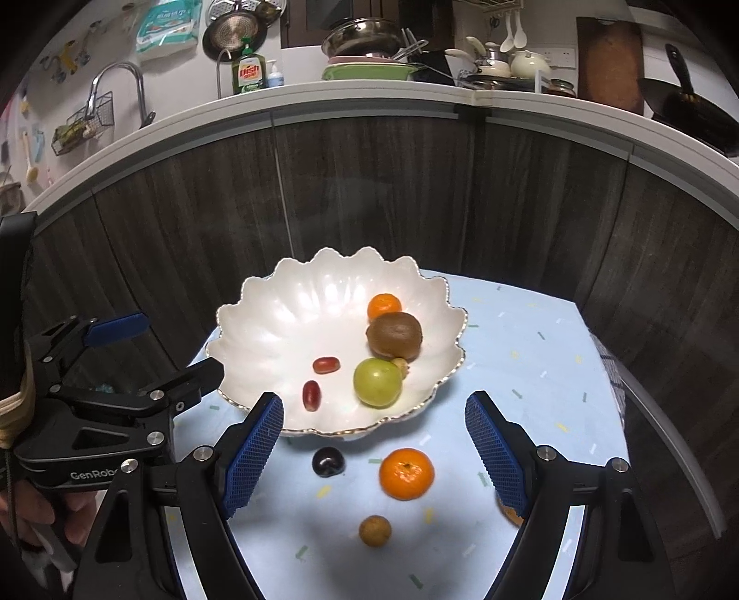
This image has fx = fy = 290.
Need depth of the bench located at [531, 351] from the camera. No need to be exact. Say it as you would aloud. Thirteen inches
What depth would a depth sensor at the camera report for the bowl located at [258, 314]? No need to be exact. Say it as you would aloud. Fourteen inches
Tell me the distance from the camera to the dark plum located at [328, 461]. No need to be exact. Say it as you would aloud. Nine inches
Determine the distance from the larger orange located at [406, 473] to the small tan round fruit located at [375, 531]. No need to be exact. Say it as you would aloud. Two inches
I'm checking: the larger orange located at [406, 473] further than 20 inches from the camera? Return a boolean. False
What's the distance to the small tan round fruit located at [375, 531] from the camera position? No need to be exact. Say it as you would aloud. Seven inches
Compare the green fruit located at [377, 382] with the brown kiwi located at [394, 335]: which one is closer to the camera? The green fruit
Is point [313, 354] set back farther from the camera than point [425, 401]? Return a boolean. True
